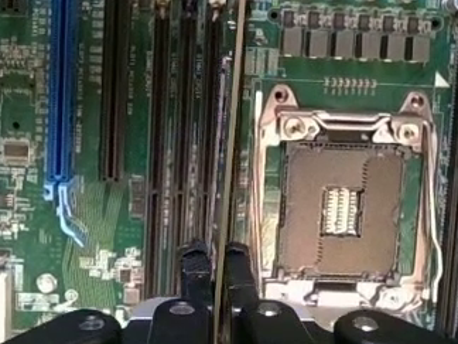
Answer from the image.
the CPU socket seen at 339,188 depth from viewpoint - 23 centimeters.
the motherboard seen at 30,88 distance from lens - 23 centimeters.
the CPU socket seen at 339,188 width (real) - 7 centimeters.
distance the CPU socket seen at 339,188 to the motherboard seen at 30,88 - 13 centimeters.
